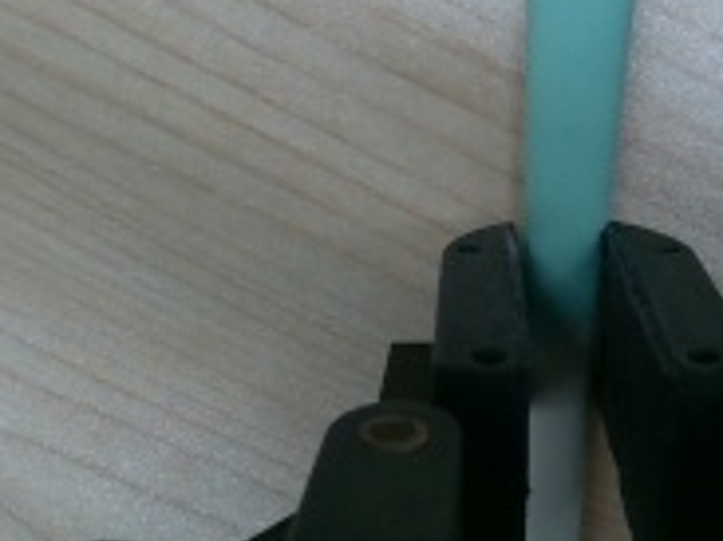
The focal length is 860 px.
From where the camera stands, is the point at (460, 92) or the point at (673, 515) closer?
The point at (673, 515).

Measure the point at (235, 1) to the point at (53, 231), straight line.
3.9cm.

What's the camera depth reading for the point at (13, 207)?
12.1cm.

